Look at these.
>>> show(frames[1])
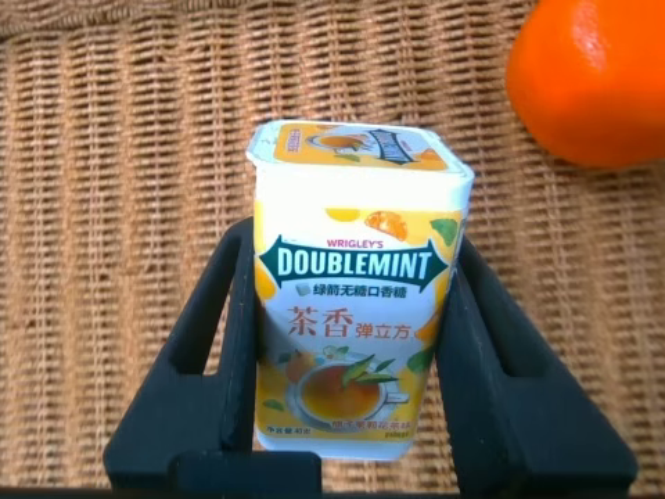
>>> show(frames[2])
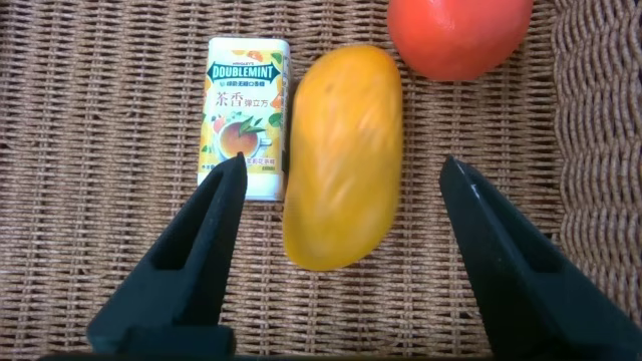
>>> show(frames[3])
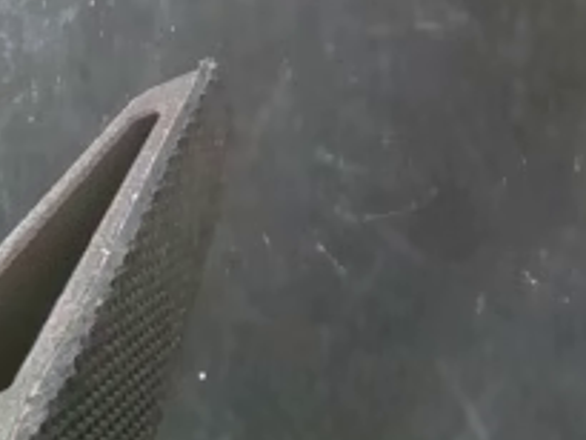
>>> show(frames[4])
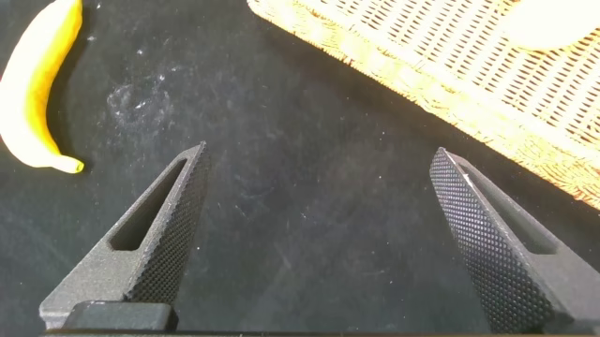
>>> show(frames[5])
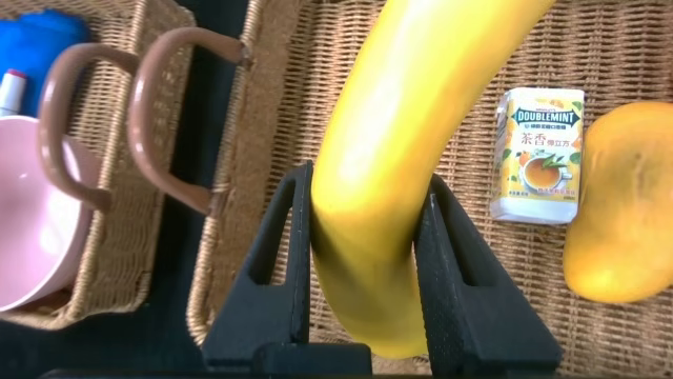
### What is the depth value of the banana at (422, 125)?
89 mm

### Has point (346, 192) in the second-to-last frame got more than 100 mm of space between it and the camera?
yes

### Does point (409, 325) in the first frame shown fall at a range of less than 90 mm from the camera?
no

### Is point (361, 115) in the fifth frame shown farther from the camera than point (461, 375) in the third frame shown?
no

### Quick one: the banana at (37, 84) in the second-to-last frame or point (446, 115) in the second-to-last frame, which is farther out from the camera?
the banana at (37, 84) in the second-to-last frame

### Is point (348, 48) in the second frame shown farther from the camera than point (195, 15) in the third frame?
no

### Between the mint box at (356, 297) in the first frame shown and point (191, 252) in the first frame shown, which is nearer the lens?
the mint box at (356, 297) in the first frame shown

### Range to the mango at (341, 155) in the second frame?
151 mm

